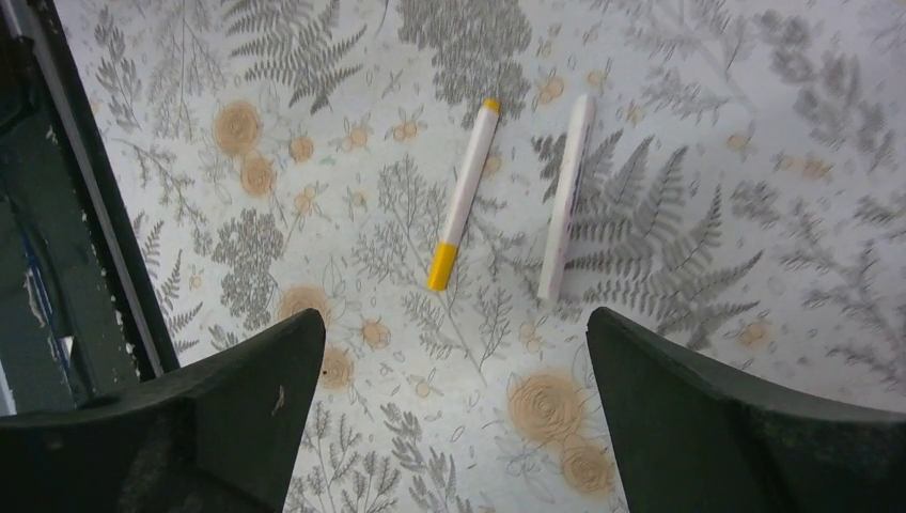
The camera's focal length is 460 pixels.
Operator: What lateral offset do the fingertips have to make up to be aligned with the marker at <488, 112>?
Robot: 2.0cm to the right
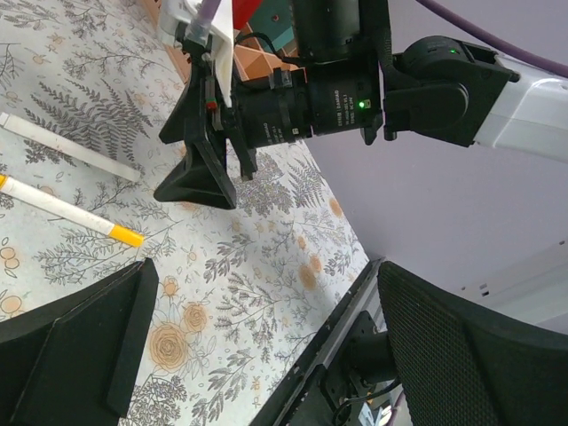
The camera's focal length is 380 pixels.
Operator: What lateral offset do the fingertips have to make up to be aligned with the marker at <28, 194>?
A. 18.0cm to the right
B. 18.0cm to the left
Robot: B.
